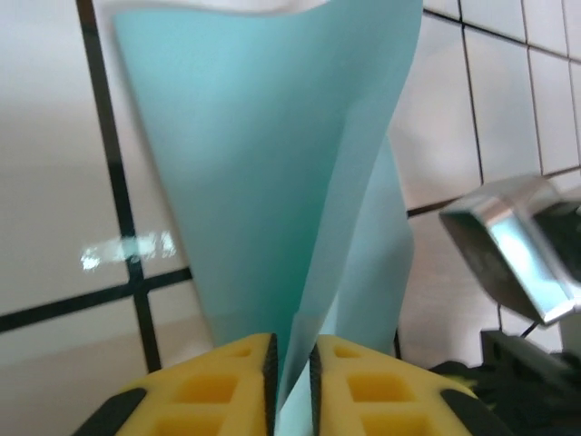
range offset the surface at column 450, row 104 behind the surface at column 138, row 79 - 99 millimeters
the surface at column 526, row 420 ↔ the surface at column 474, row 25 distance - 217 millimeters
deeper of the surface at column 150, row 361 and the surface at column 474, row 25 - the surface at column 474, row 25
